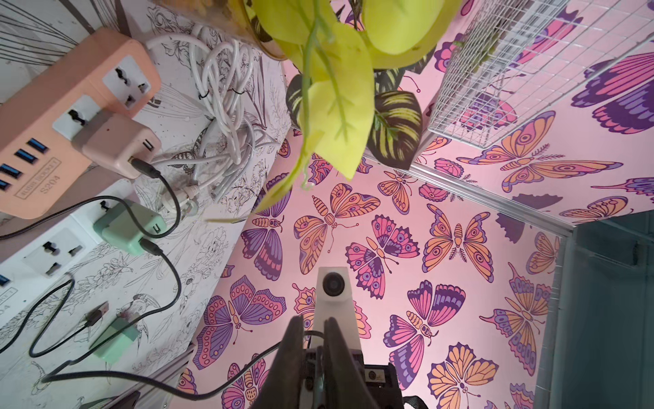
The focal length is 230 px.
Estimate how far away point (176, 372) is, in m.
0.615
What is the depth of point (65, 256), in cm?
21.2
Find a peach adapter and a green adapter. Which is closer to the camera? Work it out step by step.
Peach adapter: pixel (117, 146), depth ≈ 18.4 cm
Green adapter: pixel (127, 227), depth ≈ 22.9 cm
Depths: 18.4 < 22.9
Closer: peach adapter
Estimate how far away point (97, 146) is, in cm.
18.3
